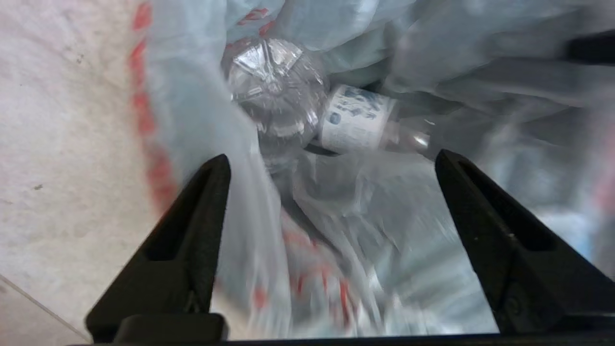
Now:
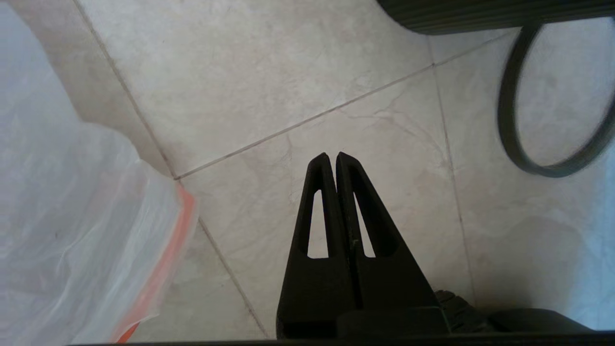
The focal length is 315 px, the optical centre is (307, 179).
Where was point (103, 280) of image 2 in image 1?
out of view
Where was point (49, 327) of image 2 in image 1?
out of view
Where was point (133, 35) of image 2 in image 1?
[93, 299]
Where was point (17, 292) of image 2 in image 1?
out of view
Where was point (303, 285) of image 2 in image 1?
on the gripper
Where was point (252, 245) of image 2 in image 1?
out of view
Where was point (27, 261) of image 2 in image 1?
out of view
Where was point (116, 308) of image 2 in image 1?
out of view
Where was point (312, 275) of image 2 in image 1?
on the gripper
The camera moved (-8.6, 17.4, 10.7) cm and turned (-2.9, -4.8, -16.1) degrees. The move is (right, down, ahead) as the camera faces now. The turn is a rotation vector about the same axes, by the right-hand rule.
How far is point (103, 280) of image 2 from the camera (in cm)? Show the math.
Match in image 1: out of view, so can't triangulate
Depth by eye ≈ 20.9 cm
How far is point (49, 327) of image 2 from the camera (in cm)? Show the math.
Match in image 1: out of view, so can't triangulate
Depth by eye ≈ 19.9 cm
